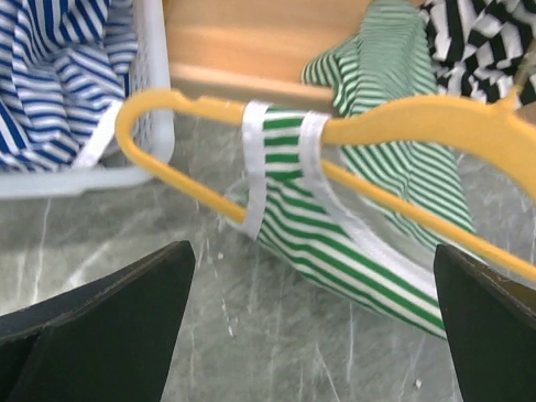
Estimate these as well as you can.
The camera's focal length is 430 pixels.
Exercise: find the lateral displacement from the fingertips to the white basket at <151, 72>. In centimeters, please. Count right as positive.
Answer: -13.6
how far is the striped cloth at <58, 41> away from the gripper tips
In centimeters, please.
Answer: 27.4
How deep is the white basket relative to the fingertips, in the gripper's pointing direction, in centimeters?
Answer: 20.8
